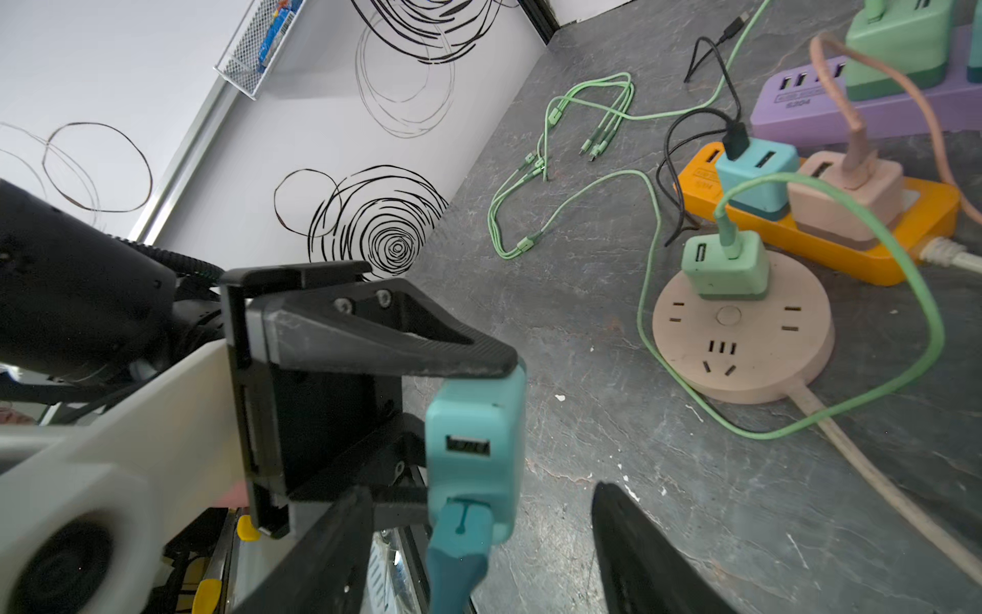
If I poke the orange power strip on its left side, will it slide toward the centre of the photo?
no
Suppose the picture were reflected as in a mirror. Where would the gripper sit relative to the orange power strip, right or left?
right
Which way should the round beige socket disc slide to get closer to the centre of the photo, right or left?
left
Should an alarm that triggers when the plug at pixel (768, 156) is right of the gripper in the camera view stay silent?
no
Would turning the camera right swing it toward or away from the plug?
toward
